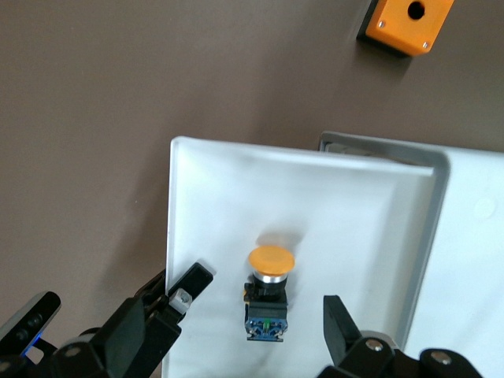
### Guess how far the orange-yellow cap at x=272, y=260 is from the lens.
0.235 metres

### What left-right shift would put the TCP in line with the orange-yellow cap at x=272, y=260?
0.025 metres right

